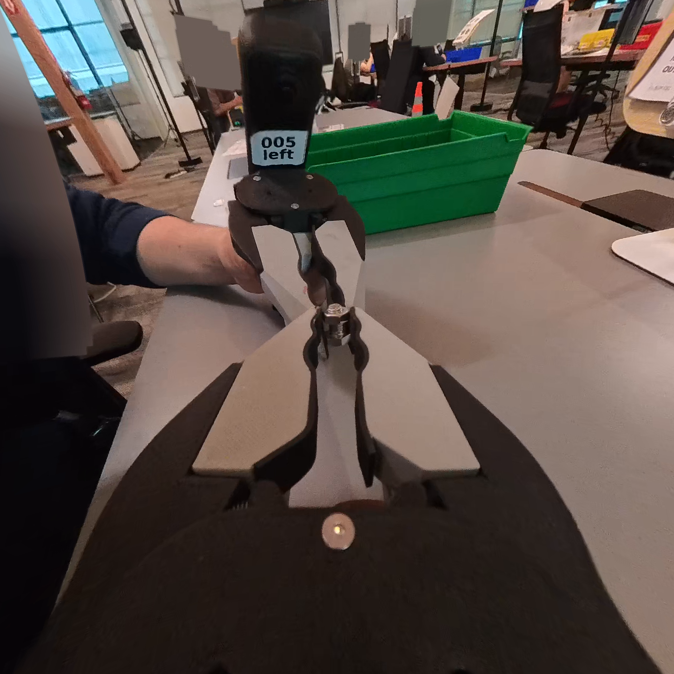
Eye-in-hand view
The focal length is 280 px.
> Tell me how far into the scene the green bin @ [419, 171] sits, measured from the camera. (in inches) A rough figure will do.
14 inches.
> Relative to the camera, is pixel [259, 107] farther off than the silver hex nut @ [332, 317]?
Yes.
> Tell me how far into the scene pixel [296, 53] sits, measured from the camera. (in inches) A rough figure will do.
6 inches.
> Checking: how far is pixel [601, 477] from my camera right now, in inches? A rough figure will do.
6 inches.
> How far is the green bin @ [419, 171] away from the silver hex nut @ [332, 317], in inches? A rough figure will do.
12 inches.
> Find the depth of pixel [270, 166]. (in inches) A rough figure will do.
9 inches.
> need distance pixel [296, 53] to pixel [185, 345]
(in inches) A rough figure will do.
10 inches.
